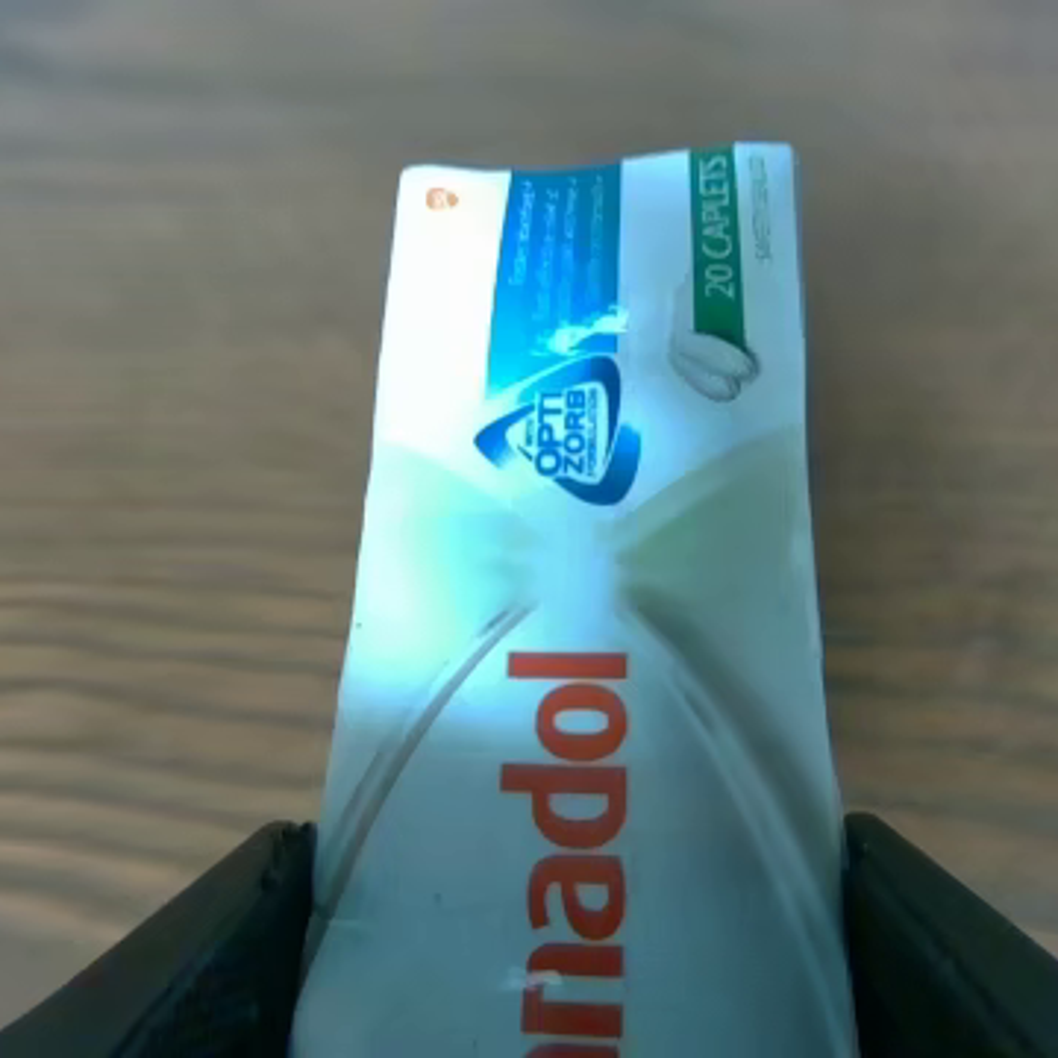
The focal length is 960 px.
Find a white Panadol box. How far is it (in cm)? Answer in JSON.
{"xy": [580, 853], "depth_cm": 8.2}
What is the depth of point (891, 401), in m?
0.206
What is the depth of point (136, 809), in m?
0.207
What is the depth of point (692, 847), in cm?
8.2
